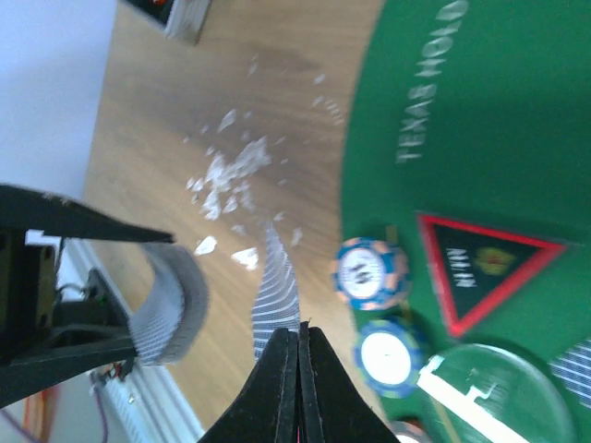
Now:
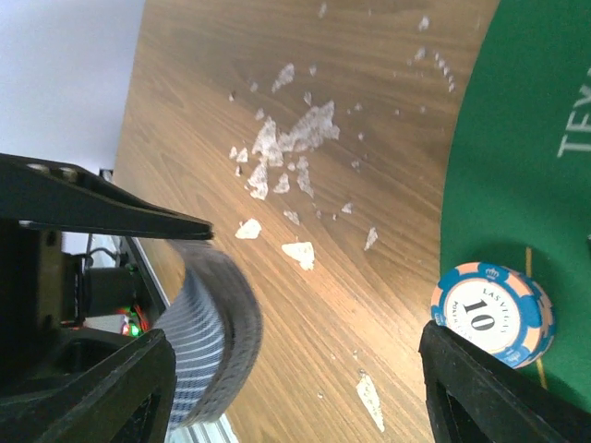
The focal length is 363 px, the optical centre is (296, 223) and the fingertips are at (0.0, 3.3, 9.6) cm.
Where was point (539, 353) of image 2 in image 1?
[399, 293]
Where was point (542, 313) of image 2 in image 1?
[395, 264]
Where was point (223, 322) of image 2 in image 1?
[182, 289]
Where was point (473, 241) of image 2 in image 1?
[357, 225]
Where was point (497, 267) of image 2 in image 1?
[368, 238]
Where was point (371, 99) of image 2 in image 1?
[289, 133]
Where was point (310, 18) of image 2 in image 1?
[244, 75]
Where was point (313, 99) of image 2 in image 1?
[249, 136]
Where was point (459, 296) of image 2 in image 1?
[347, 263]
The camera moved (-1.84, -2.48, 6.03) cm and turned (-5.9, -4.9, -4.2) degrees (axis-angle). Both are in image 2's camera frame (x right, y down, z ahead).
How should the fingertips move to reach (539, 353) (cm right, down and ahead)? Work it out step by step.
Match in image 1: (399, 293)
Lens distortion: small
With the camera's turn undone = (399, 293) rotated by (5.9, 4.9, 4.2) degrees = (427, 265)
Parallax in x = 427 - 539 = -112 px
Pixels from centre = 427 - 296 = 131 px
Depth = (focal length * move right - pixels from centre * move ahead) / parallax = (363 * (-1.84) - 131 * 6.03) / (-112) = (-667.92 - 789.93) / (-112) = -1457.85 / (-112) = 13.0 cm
Right of the camera = (x - centre x) * depth / focal length = (539 - 296) * 13.0 / 363 = 8.7 cm
Down from the camera = (y - centre y) * depth / focal length = (353 - 223) * 13.0 / 363 = 4.7 cm
Offset = (right, down, depth) - fingertips = (8.7, 4.7, 13.0) - (0.0, 3.3, 9.6) = (8.7, 1.4, 3.4) cm
Between the fingers? no
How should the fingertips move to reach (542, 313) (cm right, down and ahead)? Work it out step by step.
Match in image 1: (395, 264)
Lens distortion: small
With the camera's turn undone = (395, 264) rotated by (5.9, 4.9, 4.2) degrees = (426, 235)
Parallax in x = 426 - 542 = -116 px
Pixels from centre = 426 - 296 = 130 px
Depth = (focal length * move right - pixels from centre * move ahead) / parallax = (363 * (-1.84) - 130 * 6.03) / (-116) = (-667.92 - 783.9) / (-116) = -1451.82 / (-116) = 12.5 cm
Right of the camera ~ 8.6 cm
Down from the camera ~ 3.2 cm
Offset = (right, down, depth) - fingertips = (8.6, 3.2, 12.5) - (0.0, 3.3, 9.6) = (8.6, -0.1, 2.9) cm
Between the fingers? no
